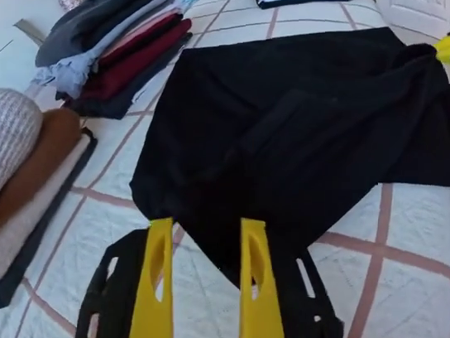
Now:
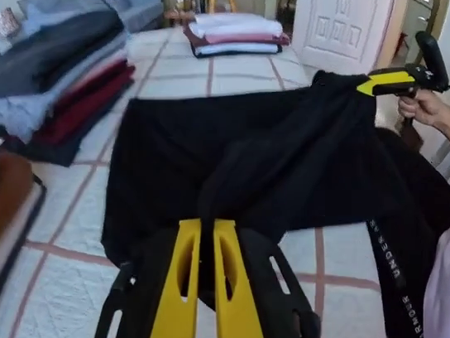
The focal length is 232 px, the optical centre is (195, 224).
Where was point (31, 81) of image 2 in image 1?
[71, 41]
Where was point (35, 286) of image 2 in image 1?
[71, 227]
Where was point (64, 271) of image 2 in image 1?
[95, 213]
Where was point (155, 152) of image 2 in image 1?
[201, 96]
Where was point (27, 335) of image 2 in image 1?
[55, 272]
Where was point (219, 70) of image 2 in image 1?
[283, 16]
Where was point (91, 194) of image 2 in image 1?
[133, 141]
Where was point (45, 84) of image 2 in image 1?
[87, 42]
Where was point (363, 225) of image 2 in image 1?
[448, 191]
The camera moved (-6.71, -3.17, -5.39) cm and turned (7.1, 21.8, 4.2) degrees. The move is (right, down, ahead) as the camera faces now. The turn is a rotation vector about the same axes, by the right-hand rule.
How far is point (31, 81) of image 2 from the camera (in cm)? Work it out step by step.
In image 1: (71, 41)
Lens distortion: too large to triangulate
Depth by eye: about 27.4 cm
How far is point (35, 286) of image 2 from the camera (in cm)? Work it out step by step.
In image 1: (71, 227)
Lens distortion: too large to triangulate
Depth by eye: about 29.1 cm
